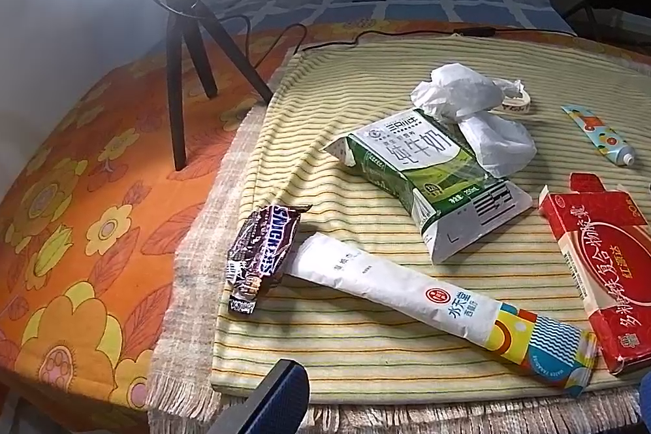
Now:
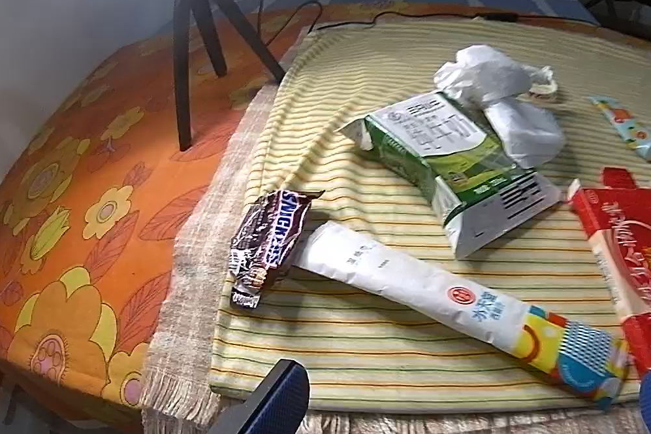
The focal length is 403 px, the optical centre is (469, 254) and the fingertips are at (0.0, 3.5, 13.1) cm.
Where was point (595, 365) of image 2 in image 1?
[564, 356]
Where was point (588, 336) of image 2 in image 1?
[558, 329]
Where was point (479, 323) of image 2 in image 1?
[454, 319]
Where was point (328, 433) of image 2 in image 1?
[320, 424]
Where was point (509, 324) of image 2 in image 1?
[482, 320]
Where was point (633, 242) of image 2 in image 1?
[599, 242]
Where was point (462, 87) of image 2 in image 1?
[437, 104]
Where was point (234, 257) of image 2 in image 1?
[230, 267]
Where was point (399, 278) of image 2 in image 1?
[382, 282]
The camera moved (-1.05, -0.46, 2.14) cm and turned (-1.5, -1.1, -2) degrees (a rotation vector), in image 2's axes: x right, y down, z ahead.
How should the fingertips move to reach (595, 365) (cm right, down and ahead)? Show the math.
Same point in image 1: (564, 356)
Lens distortion: too large to triangulate
Depth ≈ 20.6 cm
Right of the camera ≈ 6.8 cm
Down from the camera ≈ 6.0 cm
From the fingertips = (right, down, depth) − fingertips = (6.8, 6.0, 20.6) − (0.0, 3.5, 13.1) = (6.8, 2.5, 7.5) cm
Would the fingertips close on that exact spot? no
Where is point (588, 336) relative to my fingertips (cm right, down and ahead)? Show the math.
Same point in image 1: (558, 329)
Lens distortion: too large to triangulate
Depth ≈ 21.4 cm
Right of the camera ≈ 6.6 cm
Down from the camera ≈ 4.6 cm
From the fingertips = (right, down, depth) − fingertips = (6.6, 4.6, 21.4) − (0.0, 3.5, 13.1) = (6.6, 1.1, 8.3) cm
Would the fingertips close on that exact spot? no
